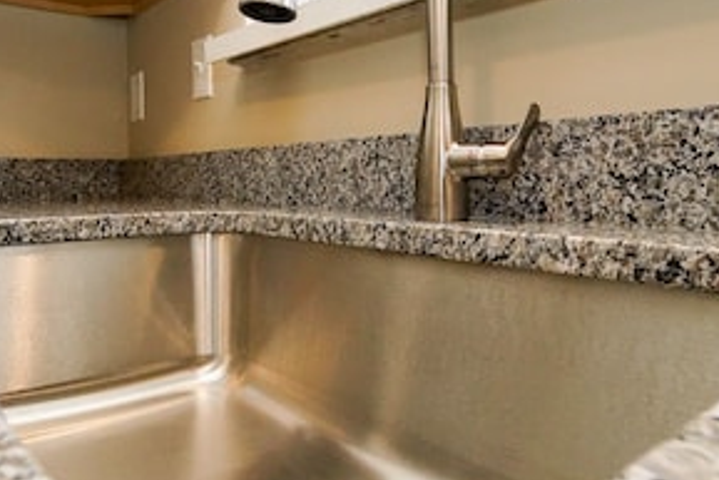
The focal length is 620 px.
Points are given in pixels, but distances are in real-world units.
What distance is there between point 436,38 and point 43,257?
53cm

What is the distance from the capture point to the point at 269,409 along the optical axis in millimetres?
758

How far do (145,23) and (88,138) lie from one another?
345mm

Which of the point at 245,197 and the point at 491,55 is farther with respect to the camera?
the point at 245,197

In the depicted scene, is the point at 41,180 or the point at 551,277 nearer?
the point at 551,277

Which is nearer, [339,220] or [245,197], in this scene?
[339,220]

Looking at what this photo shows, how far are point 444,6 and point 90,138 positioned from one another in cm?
124

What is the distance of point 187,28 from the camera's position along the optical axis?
1.35m

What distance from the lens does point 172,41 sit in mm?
1405

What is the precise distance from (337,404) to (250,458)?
0.35 feet

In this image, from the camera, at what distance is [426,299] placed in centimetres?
62

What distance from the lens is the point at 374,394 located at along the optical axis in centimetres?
65

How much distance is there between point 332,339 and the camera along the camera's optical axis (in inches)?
27.6

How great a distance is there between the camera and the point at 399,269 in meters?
0.65

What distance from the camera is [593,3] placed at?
2.19 ft

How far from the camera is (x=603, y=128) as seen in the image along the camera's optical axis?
2.10 ft

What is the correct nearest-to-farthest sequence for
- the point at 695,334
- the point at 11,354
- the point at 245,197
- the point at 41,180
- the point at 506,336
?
the point at 695,334 → the point at 506,336 → the point at 11,354 → the point at 245,197 → the point at 41,180

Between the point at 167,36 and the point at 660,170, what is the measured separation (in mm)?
1186

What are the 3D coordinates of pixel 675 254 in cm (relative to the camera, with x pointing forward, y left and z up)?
(45, -21, -1)

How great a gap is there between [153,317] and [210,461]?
0.23m

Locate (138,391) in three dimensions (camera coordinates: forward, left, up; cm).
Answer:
(77, 28, -19)

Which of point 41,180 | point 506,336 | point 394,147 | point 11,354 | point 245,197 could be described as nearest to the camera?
point 506,336

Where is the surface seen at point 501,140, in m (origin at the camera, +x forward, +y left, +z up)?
(0.74, -0.16, 0.12)
